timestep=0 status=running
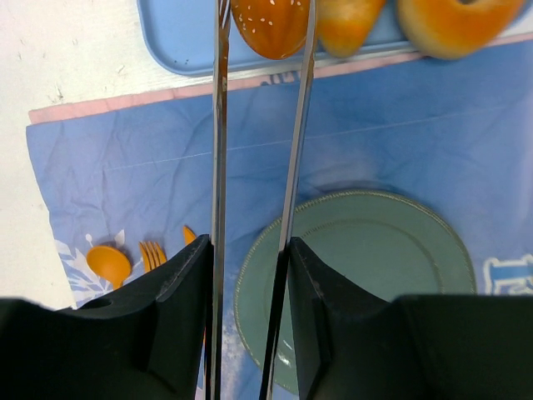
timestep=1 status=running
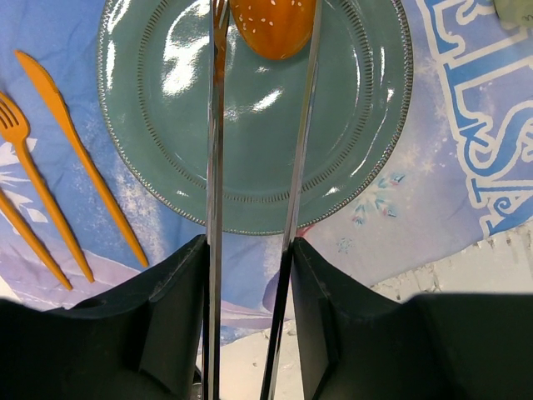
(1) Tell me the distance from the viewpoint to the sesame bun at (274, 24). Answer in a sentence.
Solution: I'd estimate 18.6 centimetres.
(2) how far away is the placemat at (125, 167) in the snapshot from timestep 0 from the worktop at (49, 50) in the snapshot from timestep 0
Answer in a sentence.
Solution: The distance is about 11.3 centimetres.
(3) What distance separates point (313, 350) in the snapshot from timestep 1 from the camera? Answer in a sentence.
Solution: Its depth is about 8.2 centimetres.
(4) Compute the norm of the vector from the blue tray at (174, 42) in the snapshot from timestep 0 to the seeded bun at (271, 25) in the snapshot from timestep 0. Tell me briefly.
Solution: Roughly 11.3 centimetres.
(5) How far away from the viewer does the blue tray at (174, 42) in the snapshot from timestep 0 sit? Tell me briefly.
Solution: Close to 26.5 centimetres.
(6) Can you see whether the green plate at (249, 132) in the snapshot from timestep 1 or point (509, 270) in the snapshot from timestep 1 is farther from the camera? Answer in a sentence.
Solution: Point (509, 270) in the snapshot from timestep 1 is the farther one.
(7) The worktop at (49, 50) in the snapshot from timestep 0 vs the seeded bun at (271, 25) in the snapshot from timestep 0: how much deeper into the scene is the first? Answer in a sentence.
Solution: It's 8.4 centimetres deeper.
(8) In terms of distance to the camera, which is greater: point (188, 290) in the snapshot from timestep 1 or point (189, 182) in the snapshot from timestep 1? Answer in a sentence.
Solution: I think point (189, 182) in the snapshot from timestep 1.
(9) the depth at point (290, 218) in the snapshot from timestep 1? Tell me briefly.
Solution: 26.1 centimetres.
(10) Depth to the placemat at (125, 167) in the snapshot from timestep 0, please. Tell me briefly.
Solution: Depth: 29.1 centimetres.
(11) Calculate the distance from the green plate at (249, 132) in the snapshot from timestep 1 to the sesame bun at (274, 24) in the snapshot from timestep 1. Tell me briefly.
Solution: Approximately 8.1 centimetres.
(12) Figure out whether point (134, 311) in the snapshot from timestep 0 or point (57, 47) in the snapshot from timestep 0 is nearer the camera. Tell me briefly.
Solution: Should be point (134, 311) in the snapshot from timestep 0.
